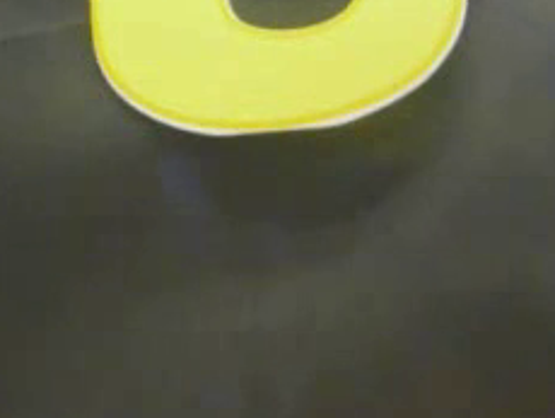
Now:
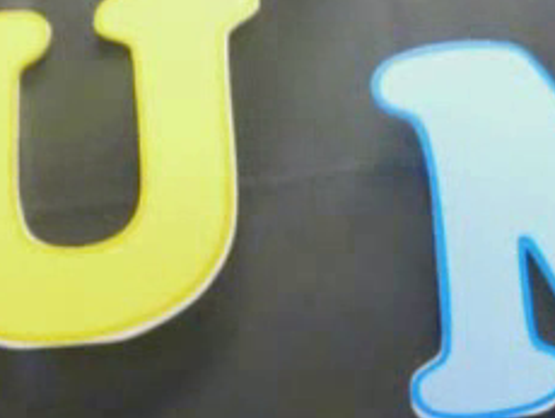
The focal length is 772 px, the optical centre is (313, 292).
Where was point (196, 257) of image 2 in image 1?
[424, 38]
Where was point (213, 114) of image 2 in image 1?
out of view
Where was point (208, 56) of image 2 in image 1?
out of view
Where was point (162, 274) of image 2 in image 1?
[387, 56]
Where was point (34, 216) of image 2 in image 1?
out of view
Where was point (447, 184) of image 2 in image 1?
out of view
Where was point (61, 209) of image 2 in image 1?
out of view
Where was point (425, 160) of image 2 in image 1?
out of view
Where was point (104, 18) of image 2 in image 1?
out of view
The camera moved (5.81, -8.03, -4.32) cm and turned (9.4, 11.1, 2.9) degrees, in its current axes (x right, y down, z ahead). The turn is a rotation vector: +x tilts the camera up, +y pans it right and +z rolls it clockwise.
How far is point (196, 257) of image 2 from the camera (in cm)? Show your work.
Same point in image 1: (424, 38)
Lens distortion: too large to triangulate
Depth by eye ≈ 61.0 cm
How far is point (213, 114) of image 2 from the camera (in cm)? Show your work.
Same point in image 1: out of view, so can't triangulate
Depth by eye ≈ 62.0 cm
